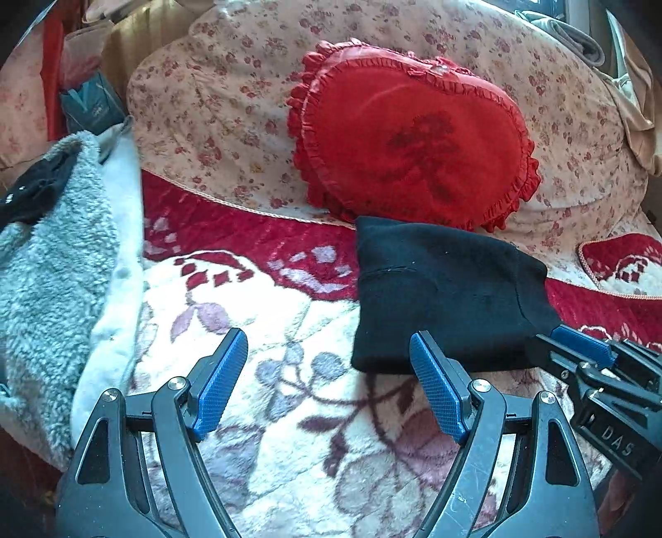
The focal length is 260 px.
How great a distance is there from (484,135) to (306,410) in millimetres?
399

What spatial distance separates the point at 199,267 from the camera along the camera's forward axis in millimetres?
285

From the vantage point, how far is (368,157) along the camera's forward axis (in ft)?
1.049

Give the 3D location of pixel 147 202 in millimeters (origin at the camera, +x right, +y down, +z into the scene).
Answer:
(-283, -107, 316)

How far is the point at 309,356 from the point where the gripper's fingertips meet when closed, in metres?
0.081

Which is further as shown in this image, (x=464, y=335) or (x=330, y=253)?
(x=330, y=253)

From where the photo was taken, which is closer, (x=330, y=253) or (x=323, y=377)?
(x=323, y=377)

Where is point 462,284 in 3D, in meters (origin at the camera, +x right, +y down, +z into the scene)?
(0.119, 0.012, 0.202)

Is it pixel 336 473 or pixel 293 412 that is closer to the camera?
pixel 336 473

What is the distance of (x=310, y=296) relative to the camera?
0.238 m

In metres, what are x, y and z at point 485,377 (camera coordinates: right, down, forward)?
(0.142, 0.096, 0.183)

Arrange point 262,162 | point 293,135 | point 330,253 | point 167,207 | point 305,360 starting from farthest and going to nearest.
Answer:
1. point 262,162
2. point 293,135
3. point 167,207
4. point 330,253
5. point 305,360

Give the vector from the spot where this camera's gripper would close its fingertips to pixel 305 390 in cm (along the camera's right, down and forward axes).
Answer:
(-1.7, 5.8, 5.3)

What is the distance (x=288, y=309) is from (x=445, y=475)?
0.656 feet

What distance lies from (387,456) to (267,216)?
0.330m

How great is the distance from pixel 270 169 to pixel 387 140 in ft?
0.760

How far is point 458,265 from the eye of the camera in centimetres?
21.2

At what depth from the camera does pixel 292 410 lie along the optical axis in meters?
0.172

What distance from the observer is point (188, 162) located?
1.407 feet

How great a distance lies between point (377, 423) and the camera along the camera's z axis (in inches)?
6.48

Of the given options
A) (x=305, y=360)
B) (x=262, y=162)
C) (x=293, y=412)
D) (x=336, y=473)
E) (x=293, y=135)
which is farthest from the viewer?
(x=262, y=162)

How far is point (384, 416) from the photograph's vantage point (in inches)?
6.63

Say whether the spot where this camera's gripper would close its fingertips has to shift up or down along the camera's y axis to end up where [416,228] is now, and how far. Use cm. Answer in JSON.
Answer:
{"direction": "up", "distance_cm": 7.4}

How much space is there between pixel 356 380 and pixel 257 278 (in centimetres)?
14.6

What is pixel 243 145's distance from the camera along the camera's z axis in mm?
427

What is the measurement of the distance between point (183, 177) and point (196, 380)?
0.461 meters

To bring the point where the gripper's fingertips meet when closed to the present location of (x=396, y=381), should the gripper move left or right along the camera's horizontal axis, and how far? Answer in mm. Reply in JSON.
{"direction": "right", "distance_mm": 55}
